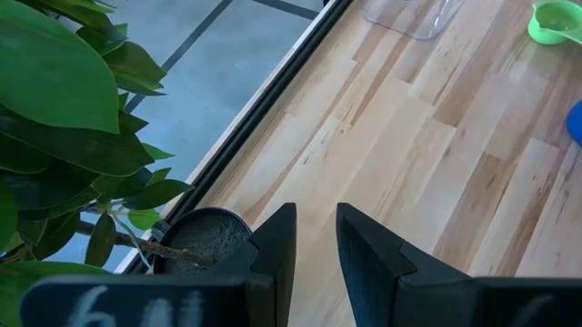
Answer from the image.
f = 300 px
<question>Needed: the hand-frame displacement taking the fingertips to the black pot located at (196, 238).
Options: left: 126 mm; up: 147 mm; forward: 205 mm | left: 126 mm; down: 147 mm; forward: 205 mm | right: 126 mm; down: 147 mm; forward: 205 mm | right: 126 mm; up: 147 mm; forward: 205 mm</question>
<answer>left: 126 mm; down: 147 mm; forward: 205 mm</answer>
